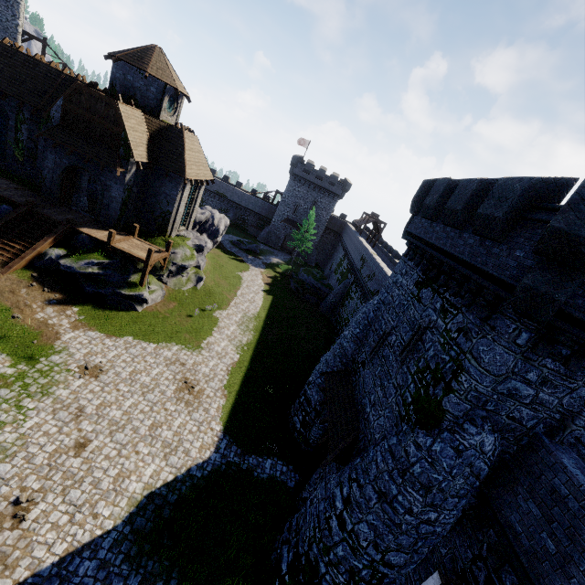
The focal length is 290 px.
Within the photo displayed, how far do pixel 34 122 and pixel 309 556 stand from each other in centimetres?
3504

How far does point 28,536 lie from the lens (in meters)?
9.88

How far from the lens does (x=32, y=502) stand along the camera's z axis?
10633mm

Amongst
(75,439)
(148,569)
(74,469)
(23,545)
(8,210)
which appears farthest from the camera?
(8,210)

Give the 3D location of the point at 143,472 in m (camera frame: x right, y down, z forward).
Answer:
(-6.67, 8.06, 13.13)

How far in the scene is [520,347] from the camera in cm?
774

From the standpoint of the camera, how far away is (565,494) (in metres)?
7.39

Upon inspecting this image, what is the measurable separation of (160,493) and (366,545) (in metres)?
8.83

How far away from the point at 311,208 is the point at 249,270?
21781 millimetres

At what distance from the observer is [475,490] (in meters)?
9.62

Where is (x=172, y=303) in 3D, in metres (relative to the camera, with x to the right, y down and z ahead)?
(-10.38, 0.91, 25.27)

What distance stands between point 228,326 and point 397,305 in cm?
1620

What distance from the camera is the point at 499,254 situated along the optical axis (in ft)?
27.8

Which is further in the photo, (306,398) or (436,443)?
(306,398)

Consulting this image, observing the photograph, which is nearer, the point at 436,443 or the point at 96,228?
the point at 436,443

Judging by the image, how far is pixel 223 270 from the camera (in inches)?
1417

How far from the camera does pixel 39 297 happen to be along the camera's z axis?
18344 mm

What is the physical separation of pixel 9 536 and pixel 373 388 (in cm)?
1400

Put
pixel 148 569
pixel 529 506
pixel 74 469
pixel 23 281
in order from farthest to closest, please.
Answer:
pixel 23 281, pixel 74 469, pixel 148 569, pixel 529 506

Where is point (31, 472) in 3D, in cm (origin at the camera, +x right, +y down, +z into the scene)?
(-1014, 698, 1137)

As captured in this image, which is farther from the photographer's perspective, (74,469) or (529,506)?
(74,469)

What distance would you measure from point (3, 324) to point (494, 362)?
23.1m

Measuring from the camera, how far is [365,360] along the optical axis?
50.3 feet
